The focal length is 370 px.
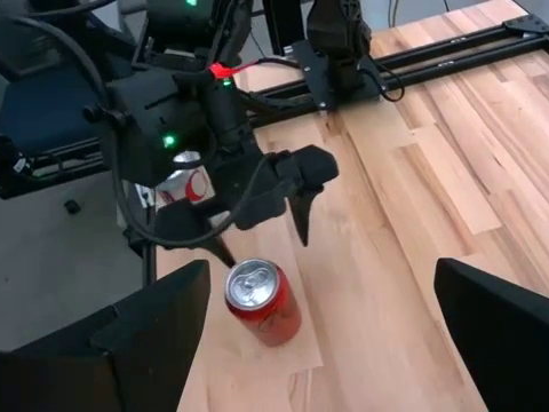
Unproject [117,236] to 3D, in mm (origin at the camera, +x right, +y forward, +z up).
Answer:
(-693, 1666, -134)

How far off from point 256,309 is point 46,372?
307mm

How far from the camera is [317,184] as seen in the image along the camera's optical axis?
36.8 cm

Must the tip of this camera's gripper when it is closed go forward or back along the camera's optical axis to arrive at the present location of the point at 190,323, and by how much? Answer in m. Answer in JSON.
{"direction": "back", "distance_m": 0.017}

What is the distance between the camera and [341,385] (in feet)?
1.321

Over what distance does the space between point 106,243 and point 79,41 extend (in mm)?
1316

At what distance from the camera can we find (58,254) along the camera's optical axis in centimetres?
166.3

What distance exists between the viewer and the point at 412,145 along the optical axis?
1.879ft

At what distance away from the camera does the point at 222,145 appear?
33.1 centimetres

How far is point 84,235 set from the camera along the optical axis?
1702 mm

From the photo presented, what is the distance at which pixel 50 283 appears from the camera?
62.42 inches

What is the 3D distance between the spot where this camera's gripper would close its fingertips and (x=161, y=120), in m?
0.208

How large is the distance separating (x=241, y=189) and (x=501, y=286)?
0.865 feet

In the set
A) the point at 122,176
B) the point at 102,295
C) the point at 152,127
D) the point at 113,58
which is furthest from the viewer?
the point at 102,295

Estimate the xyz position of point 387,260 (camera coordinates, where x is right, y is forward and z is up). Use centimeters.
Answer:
(14.6, 47.4, -7.0)

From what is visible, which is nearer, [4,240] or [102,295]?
[102,295]

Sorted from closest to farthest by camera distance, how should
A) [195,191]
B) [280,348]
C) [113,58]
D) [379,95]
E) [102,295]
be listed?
1. [280,348]
2. [195,191]
3. [113,58]
4. [379,95]
5. [102,295]

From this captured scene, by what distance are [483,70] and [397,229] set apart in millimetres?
369

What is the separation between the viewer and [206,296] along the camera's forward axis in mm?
105

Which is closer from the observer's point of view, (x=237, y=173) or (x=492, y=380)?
(x=492, y=380)

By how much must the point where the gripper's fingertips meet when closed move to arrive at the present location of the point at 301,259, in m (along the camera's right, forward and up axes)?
(0.021, 0.391, -0.052)

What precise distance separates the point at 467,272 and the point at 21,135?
1546 millimetres

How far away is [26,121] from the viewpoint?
135.3 centimetres

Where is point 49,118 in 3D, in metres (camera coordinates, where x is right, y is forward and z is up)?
(-0.793, 1.341, 0.310)

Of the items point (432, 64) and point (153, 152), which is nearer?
point (153, 152)

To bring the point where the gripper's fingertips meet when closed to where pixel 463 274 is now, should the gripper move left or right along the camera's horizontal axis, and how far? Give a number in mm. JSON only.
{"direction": "right", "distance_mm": 31}

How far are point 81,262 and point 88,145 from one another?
3.596 feet
